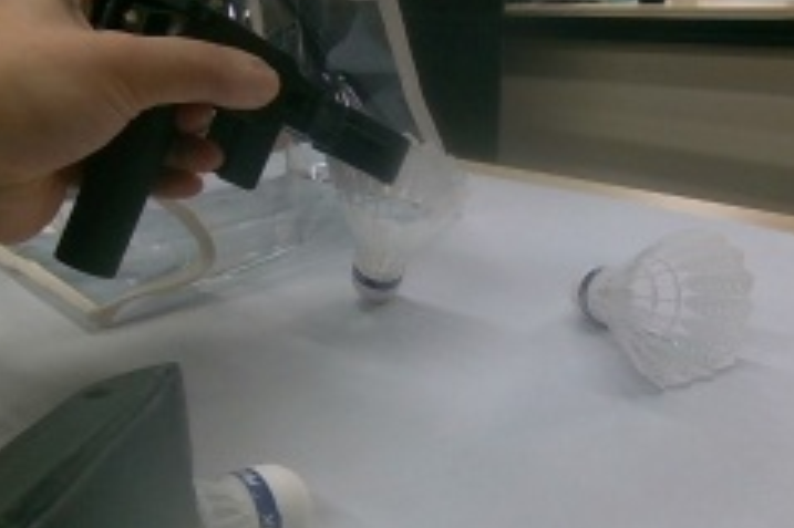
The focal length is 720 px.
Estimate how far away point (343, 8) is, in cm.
42.1
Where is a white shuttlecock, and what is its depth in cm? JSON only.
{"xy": [679, 310], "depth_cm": 30.5}
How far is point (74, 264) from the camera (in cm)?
27.8
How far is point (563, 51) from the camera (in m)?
1.741
